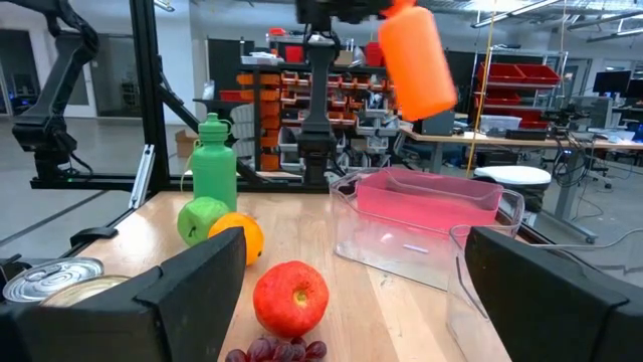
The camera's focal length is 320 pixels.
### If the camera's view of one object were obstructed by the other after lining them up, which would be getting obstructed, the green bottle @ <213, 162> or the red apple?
the green bottle

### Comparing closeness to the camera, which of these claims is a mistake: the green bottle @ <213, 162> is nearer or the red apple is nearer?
the green bottle is nearer

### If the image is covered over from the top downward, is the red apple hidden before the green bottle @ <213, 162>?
no

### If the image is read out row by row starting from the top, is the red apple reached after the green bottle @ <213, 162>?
yes

